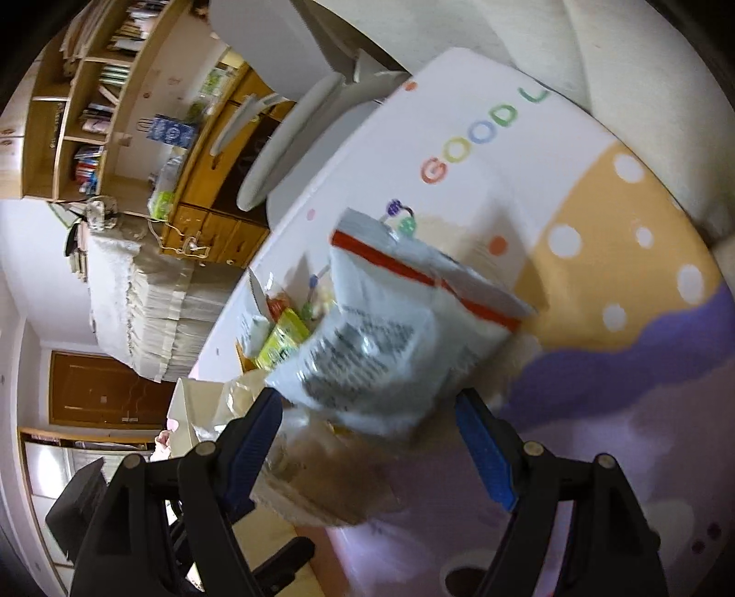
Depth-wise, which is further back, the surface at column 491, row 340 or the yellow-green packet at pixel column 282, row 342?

the yellow-green packet at pixel column 282, row 342

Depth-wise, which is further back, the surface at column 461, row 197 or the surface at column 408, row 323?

the surface at column 461, row 197

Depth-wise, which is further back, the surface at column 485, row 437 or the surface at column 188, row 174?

the surface at column 188, row 174

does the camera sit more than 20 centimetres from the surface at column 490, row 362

nope

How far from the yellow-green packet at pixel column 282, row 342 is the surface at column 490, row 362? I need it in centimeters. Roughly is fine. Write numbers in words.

sixteen centimetres

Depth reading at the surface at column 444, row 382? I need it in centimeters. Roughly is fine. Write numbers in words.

eleven centimetres

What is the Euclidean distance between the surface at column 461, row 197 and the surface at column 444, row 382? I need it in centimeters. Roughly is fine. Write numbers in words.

eleven centimetres

